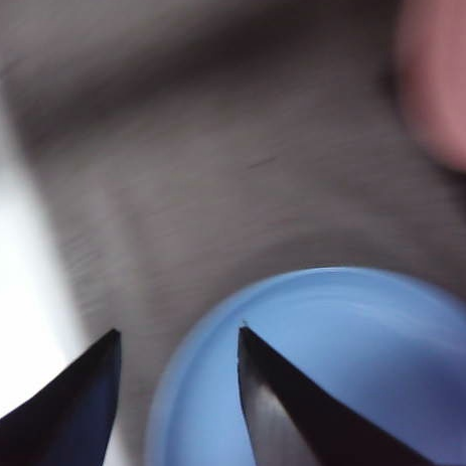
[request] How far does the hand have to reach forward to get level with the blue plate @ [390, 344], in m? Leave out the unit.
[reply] 0.117
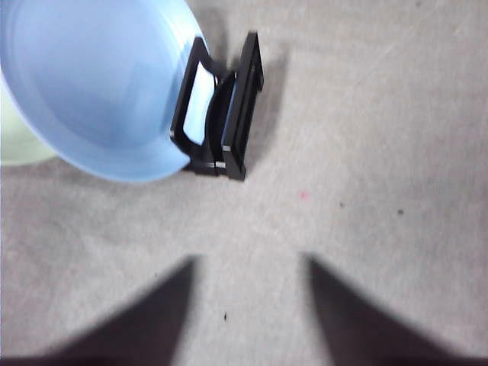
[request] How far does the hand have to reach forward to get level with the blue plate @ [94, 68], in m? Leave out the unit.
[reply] 0.207
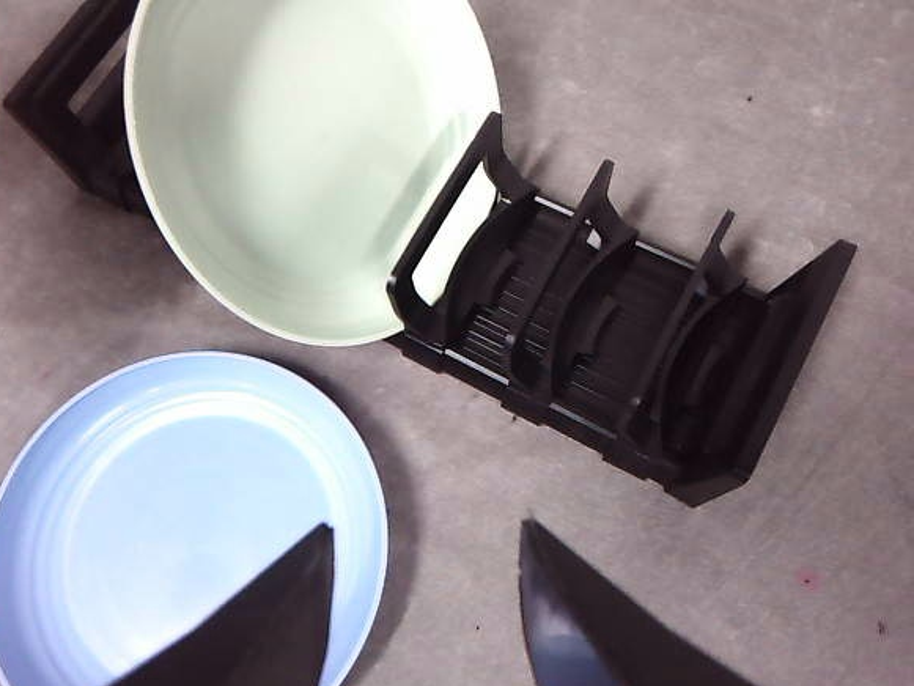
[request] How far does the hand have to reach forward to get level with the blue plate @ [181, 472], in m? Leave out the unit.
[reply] 0.227
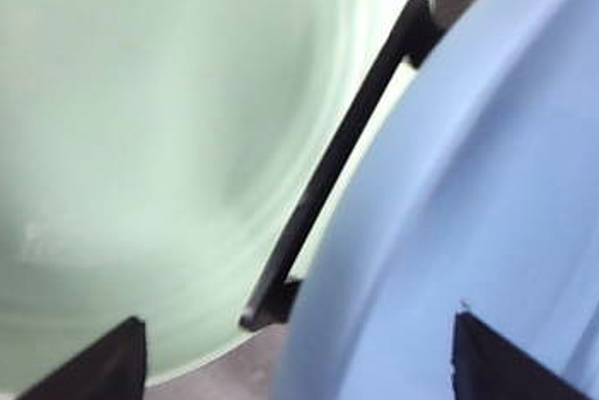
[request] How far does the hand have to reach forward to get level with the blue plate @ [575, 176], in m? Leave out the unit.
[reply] 0.076
